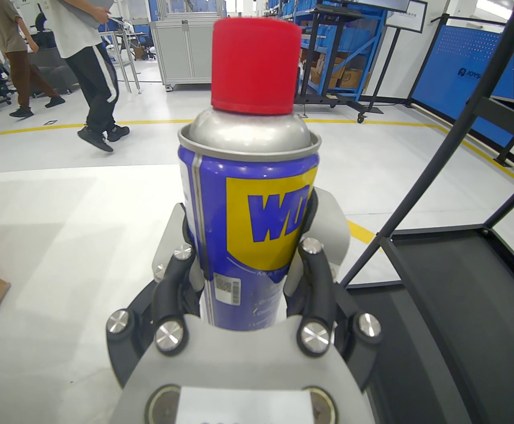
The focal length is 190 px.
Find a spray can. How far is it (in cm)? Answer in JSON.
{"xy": [249, 156], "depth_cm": 6.6}
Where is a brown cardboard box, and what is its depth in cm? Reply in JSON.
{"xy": [350, 78], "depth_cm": 249.2}
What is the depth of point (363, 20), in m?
1.982
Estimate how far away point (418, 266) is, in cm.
41.8
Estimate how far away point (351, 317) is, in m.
0.069
